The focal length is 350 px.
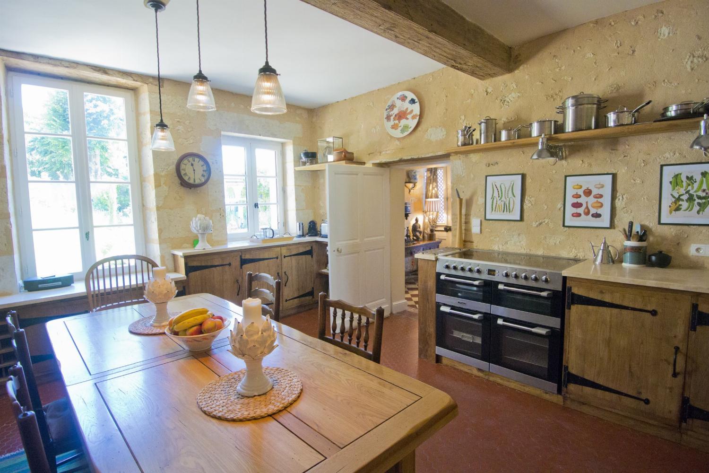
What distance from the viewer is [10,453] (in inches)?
79.8

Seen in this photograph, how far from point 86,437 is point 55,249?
308cm

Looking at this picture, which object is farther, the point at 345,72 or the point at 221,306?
the point at 345,72

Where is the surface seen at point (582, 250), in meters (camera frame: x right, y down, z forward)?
(1.76, 0.11, 2.72)

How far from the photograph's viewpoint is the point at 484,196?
323 centimetres

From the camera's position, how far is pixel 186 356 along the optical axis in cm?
156

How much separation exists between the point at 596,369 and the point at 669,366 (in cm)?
36

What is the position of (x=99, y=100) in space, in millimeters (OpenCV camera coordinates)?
(-2551, -1359, 3523)

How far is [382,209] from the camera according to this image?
13.9 feet

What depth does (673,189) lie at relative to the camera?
2.34 meters

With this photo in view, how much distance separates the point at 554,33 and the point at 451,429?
300 centimetres

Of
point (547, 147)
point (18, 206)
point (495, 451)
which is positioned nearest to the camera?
point (495, 451)

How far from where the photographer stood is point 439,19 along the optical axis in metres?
2.24

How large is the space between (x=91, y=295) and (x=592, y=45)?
4.06 metres

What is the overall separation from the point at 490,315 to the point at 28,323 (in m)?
3.63

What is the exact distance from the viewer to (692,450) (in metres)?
1.97

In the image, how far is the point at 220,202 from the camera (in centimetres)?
412

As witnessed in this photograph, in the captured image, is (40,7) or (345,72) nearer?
(40,7)

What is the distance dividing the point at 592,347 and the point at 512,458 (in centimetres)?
89

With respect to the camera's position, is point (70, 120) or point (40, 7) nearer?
point (40, 7)

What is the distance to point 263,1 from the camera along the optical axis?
7.43 feet

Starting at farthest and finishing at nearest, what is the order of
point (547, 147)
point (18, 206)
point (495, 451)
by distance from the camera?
point (18, 206)
point (547, 147)
point (495, 451)

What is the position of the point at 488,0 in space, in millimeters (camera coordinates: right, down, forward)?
(863, -1516, 2262)
